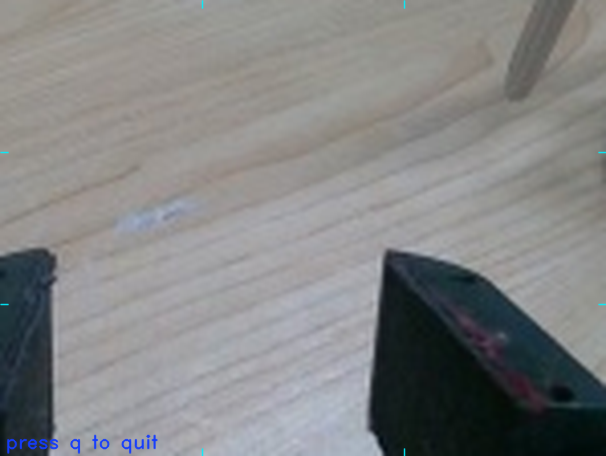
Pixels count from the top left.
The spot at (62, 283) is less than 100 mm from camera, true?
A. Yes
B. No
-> B
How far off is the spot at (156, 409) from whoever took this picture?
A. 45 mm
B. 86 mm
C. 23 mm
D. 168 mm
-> D
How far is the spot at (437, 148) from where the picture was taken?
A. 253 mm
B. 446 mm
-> A
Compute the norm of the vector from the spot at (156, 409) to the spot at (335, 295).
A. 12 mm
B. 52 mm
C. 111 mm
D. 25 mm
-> B
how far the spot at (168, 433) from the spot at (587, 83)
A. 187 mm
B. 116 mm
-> A
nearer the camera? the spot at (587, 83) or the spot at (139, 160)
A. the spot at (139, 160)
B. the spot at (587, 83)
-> A
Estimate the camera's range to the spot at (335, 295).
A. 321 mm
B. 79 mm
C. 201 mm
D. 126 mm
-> C
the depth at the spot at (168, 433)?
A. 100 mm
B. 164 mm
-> B
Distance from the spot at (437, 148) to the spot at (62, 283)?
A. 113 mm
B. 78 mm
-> A
